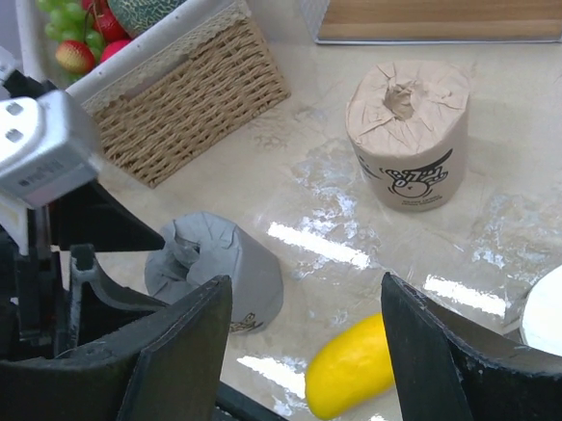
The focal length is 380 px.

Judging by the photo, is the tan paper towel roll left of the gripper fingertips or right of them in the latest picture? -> right
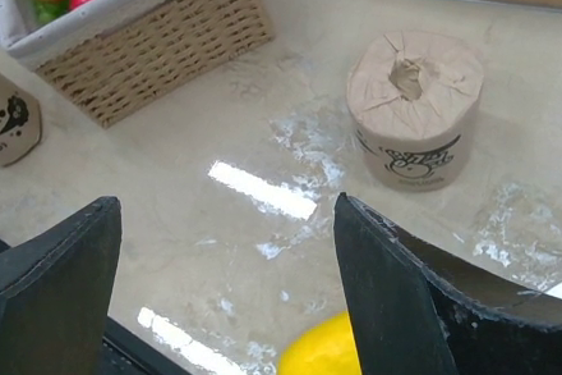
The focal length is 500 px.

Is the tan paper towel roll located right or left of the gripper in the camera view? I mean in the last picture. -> right
